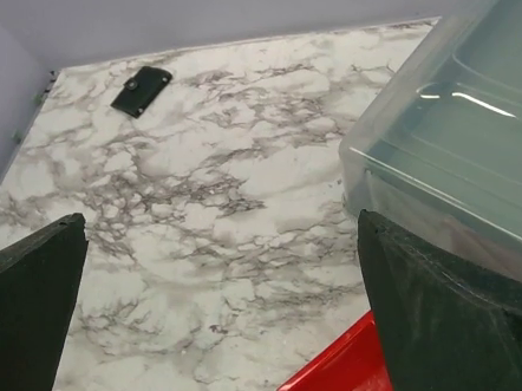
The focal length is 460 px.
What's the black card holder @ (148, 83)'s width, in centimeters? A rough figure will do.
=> About 11 cm across.
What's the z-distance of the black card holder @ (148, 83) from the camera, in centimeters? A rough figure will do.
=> I'd say 86 cm.
